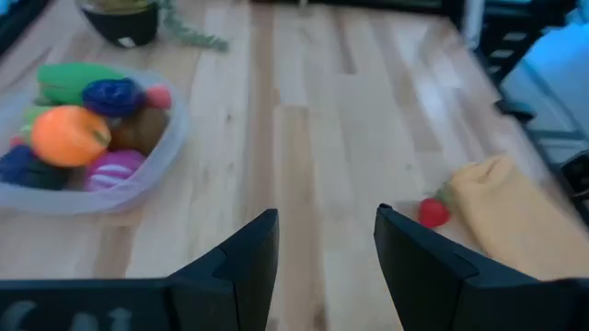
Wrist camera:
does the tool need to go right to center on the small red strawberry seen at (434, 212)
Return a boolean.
true

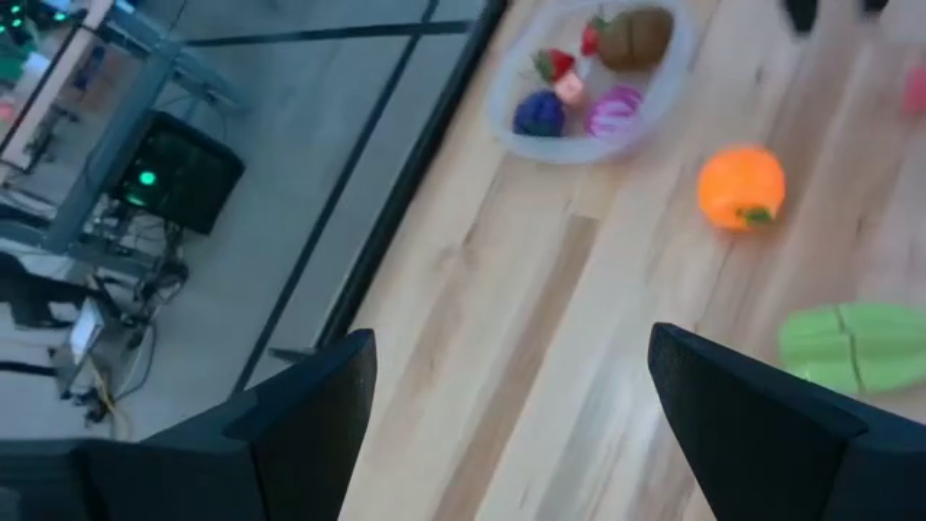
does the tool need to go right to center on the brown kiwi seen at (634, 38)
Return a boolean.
true

